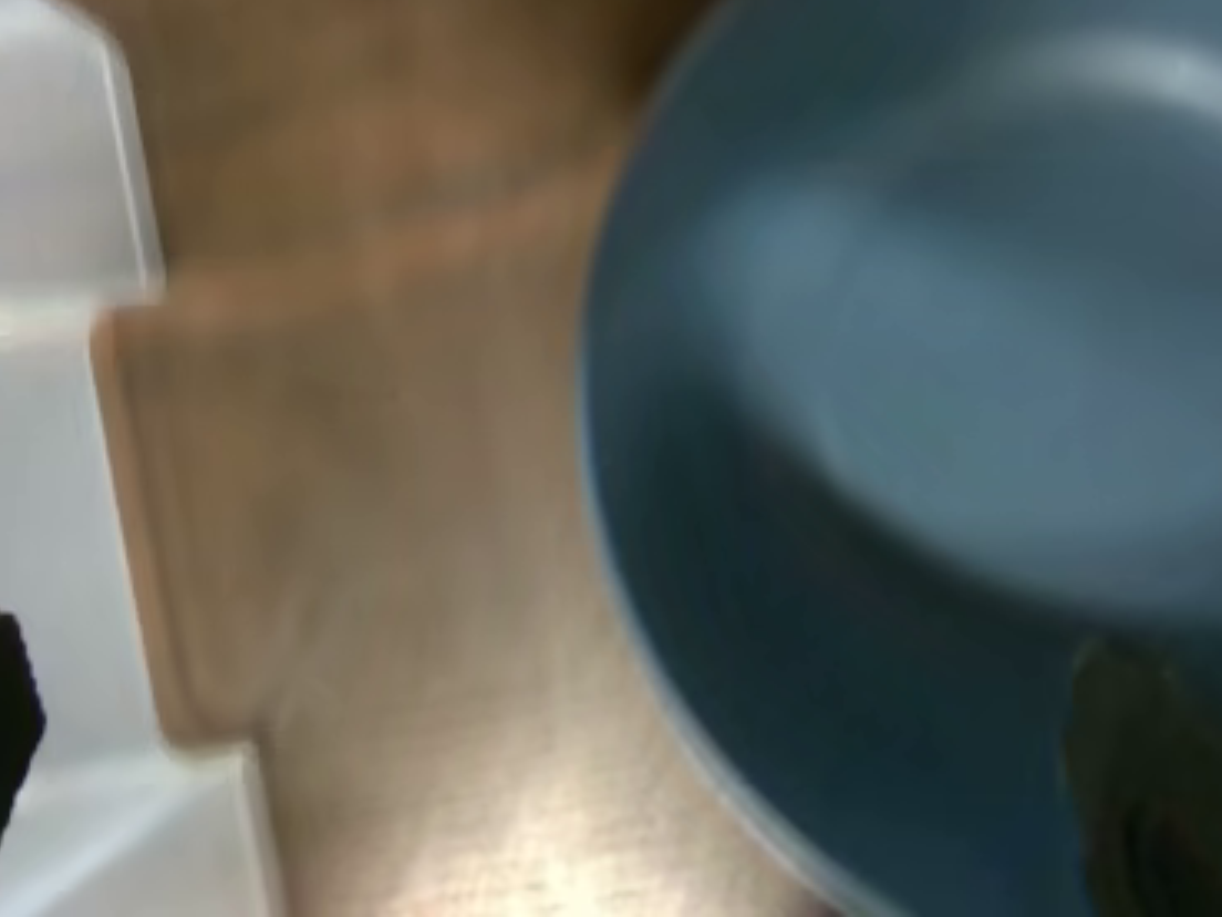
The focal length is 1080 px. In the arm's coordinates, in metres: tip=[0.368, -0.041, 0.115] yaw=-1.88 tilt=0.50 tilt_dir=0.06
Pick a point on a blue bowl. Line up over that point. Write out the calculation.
Blue bowl: at (1097, 290)
Going straight down, the gripper lands at: (616, 574)
Error right in the image ≈ 0.083 m
Error up in the image ≈ 0.044 m
Image right, in the arm's axes = (cos(yaw), sin(yaw)) = (cos(-1.88), sin(-1.88)) = (-0.304, -0.953)
Image up, in the arm's axes = (-sin(yaw), cos(yaw)) = (0.953, -0.304)
Move = error right × image right + error up × image up = 0.083 × (-0.304, -0.953) + 0.044 × (0.953, -0.304) = (0.017, -0.092) m
Target = tip + move = (0.368, -0.041) + (0.017, -0.092) = (0.385, -0.133) m
Length of the move = √(0.017² + (-0.092)²) = 0.094 m
Lined up to begin with (within 0.02 m)? 0.094 ≥ 0.02, so no
